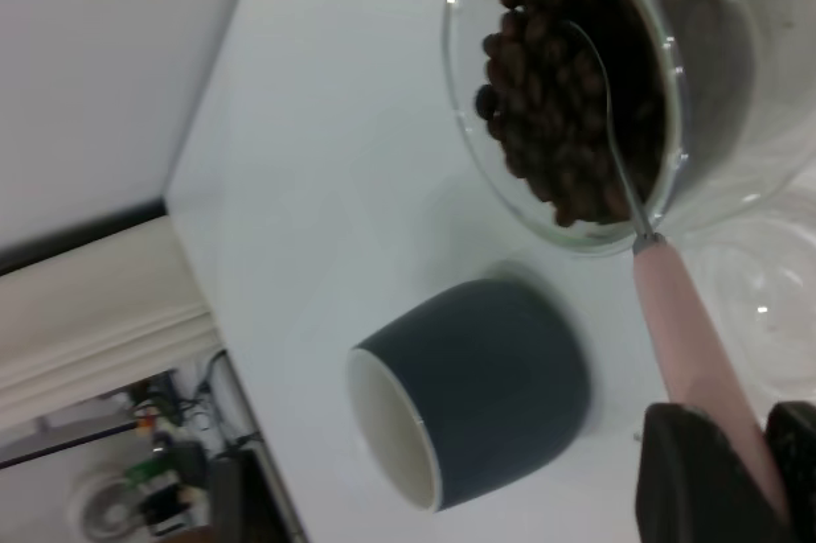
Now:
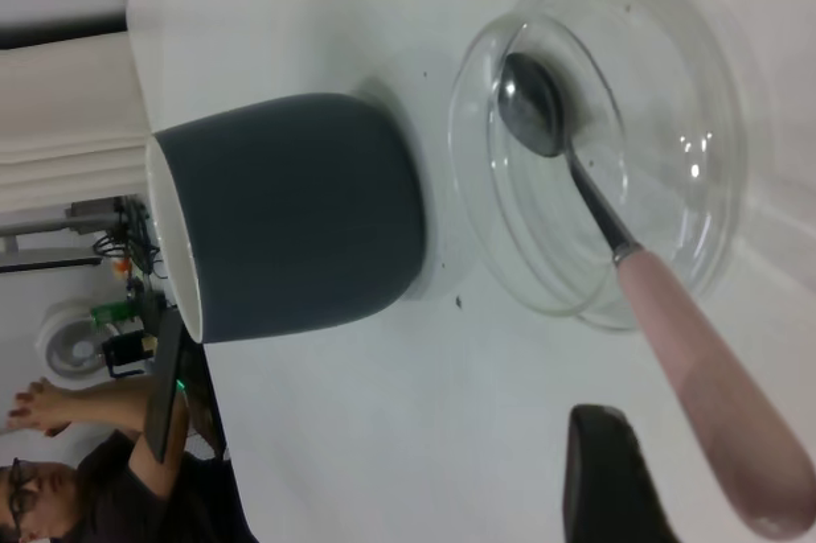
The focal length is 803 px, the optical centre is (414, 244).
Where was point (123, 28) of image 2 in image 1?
[163, 213]
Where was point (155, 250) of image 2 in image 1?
[189, 403]
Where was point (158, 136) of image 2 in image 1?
[364, 353]
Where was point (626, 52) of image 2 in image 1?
[794, 249]
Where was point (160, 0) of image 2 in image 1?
[216, 190]
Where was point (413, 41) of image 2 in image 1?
hidden
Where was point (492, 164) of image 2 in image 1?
hidden
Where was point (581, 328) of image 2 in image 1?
hidden
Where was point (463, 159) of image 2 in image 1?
[627, 324]
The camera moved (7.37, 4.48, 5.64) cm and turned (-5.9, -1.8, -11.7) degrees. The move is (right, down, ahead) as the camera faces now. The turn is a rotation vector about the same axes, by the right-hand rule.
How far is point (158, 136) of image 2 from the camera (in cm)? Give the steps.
Same point in image 1: (364, 353)
Lens distortion: small
Without the rotation = (364, 353) rotated by (5.9, 1.8, 11.7) degrees = (377, 260)
Shift in x = 377 - 158 = 219 px
Pixels from centre = 377 - 414 = -37 px
Depth = (focal length * move right - pixels from centre * move ahead) / shift = (803 * 7.37 - (-37) * 5.64) / 219 = (5918.11 - (-208.68)) / 219 = 6126.79 / 219 = 28.0 cm
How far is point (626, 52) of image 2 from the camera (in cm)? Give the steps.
Same point in image 1: (794, 249)
Lens distortion: small
Without the rotation = (794, 249) rotated by (5.9, 1.8, 11.7) degrees = (824, 247)
Shift in x = 824 - 626 = 198 px
Pixels from centre = 824 - 414 = 410 px
Depth = (focal length * move right - pixels from centre * move ahead) / shift = (803 * 7.37 - 410 * 5.64) / 198 = (5918.11 - 2312.4) / 198 = 3605.71 / 198 = 18.2 cm
